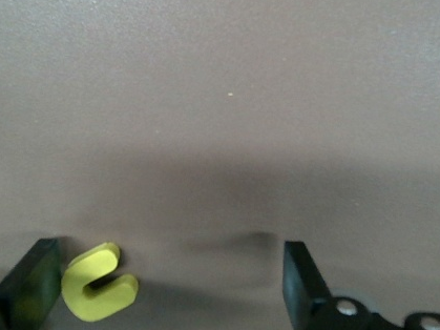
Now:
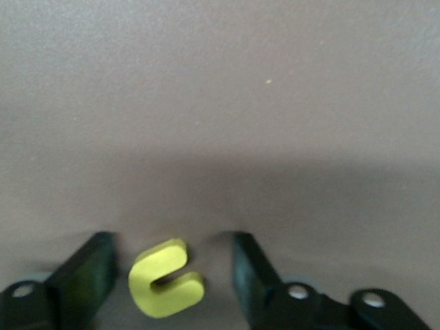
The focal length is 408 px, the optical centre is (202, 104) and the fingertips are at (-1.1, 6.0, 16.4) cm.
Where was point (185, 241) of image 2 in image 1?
[119, 244]
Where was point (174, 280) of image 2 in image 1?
[109, 282]
